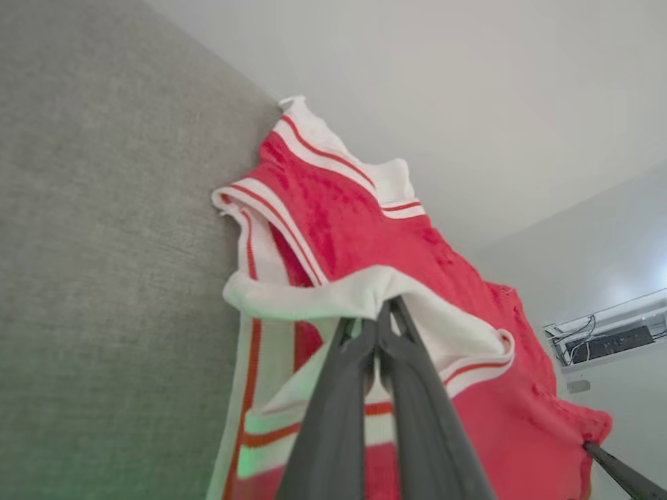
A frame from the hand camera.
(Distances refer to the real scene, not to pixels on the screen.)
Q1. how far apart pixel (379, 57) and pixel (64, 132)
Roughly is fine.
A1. About 34 cm

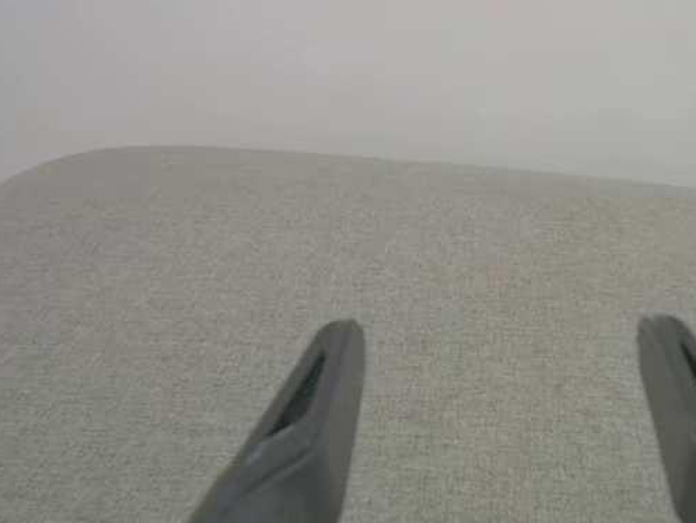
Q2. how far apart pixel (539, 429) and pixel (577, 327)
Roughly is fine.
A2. About 7 cm

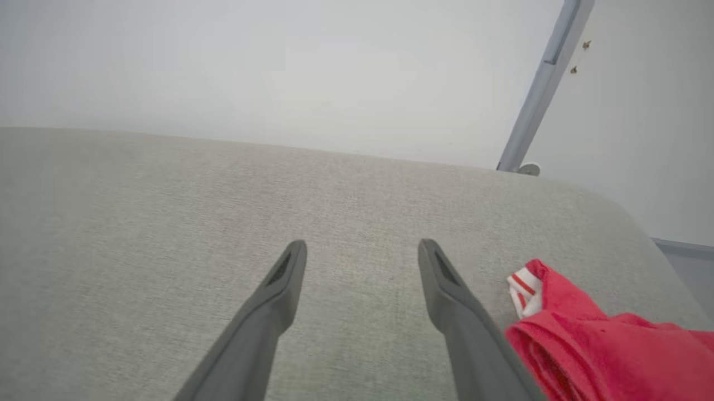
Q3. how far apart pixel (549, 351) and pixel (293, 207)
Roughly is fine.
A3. About 22 cm

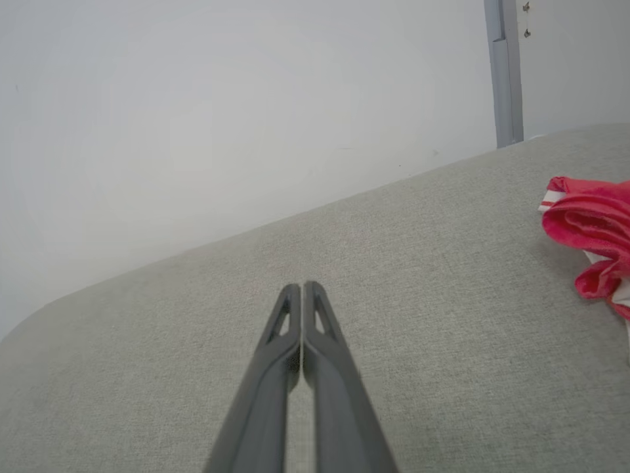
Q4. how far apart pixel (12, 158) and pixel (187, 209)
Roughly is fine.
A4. About 33 cm

